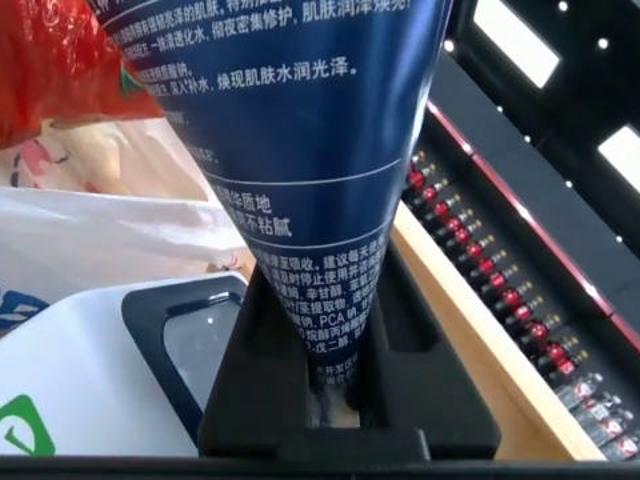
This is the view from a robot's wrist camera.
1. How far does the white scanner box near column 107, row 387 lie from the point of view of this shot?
Roughly 10.6 cm
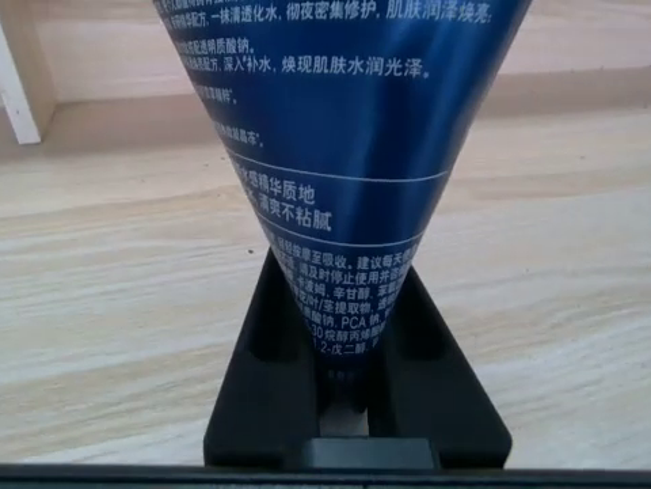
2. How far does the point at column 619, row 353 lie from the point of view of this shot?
Roughly 22.8 cm
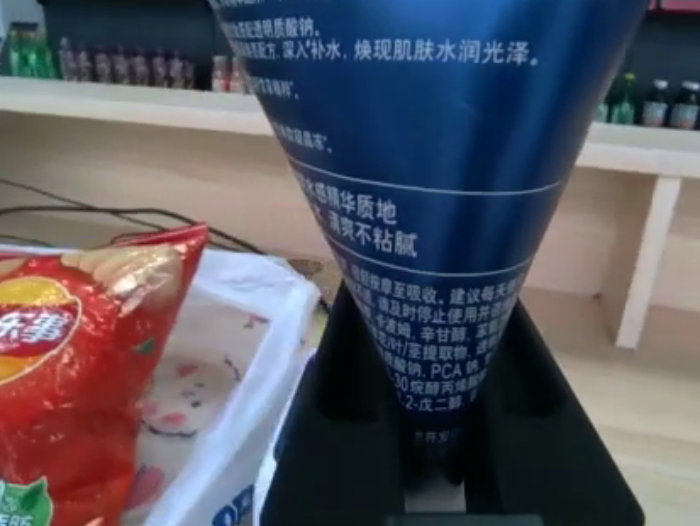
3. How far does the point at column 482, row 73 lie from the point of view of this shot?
Roughly 5.2 cm
